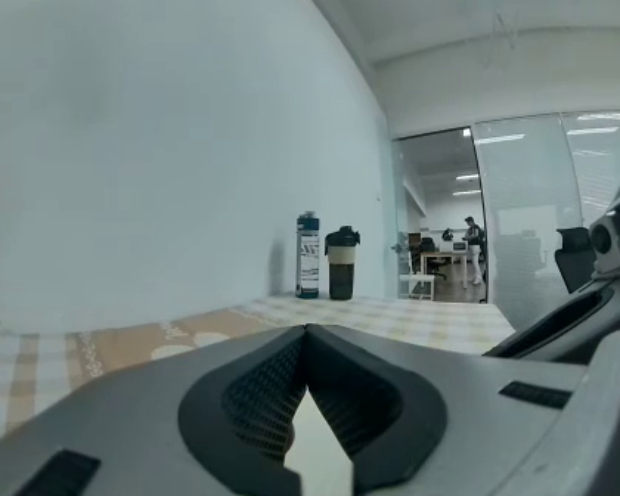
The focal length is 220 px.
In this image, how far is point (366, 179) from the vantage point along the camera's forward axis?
157.3cm

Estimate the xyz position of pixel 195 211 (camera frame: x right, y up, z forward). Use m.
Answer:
(-0.262, 0.077, 0.470)

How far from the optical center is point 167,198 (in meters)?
0.41

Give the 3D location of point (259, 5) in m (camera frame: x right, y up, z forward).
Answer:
(-0.210, 0.972, 0.565)

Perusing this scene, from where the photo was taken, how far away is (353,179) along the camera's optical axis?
1.33m

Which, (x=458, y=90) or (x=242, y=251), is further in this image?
(x=458, y=90)

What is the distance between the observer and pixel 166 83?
1.192 feet

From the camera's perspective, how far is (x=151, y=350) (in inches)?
11.21

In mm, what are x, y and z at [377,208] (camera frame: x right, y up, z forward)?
(557, 315, 1772)

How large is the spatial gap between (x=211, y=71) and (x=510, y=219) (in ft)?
10.40

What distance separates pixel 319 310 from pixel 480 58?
381.6cm

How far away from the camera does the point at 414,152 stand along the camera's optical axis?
2.93 metres

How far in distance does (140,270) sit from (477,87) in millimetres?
3690

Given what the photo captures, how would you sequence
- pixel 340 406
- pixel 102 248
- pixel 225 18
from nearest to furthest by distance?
pixel 340 406 < pixel 102 248 < pixel 225 18

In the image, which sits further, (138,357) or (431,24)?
(431,24)

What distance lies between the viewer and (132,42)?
270 mm

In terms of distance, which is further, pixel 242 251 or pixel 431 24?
pixel 431 24

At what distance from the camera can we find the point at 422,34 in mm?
1978

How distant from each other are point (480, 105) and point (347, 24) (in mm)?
1986

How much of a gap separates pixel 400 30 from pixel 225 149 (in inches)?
129.67

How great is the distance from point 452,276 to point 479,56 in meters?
4.24

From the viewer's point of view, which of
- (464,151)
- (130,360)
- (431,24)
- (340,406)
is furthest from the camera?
(464,151)

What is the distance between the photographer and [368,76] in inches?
94.46
